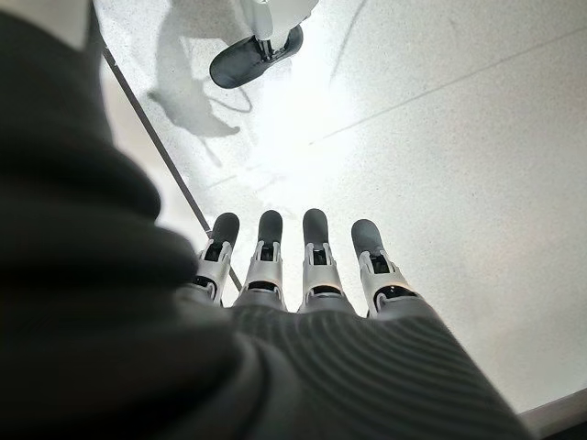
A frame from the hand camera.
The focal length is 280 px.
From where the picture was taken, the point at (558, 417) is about 83.2 centimetres away.
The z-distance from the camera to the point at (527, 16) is 54.7 centimetres.
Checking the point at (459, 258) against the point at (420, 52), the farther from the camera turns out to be the point at (459, 258).
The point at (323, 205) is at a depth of 61.6 centimetres.
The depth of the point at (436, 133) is 59.5 centimetres.
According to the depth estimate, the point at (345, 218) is 62.6 centimetres from the camera.
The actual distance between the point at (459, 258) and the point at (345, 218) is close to 29.2 centimetres.
